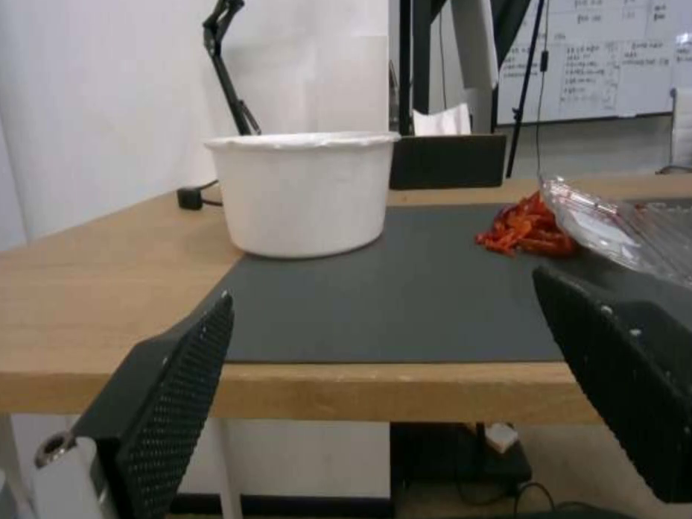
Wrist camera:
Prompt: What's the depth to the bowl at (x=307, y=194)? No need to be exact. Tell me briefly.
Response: Somewhere near 377 millimeters.

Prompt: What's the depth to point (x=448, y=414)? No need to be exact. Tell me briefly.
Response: Somewhere near 270 millimeters.

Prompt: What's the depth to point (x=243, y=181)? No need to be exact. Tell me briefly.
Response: Somewhere near 388 millimeters.

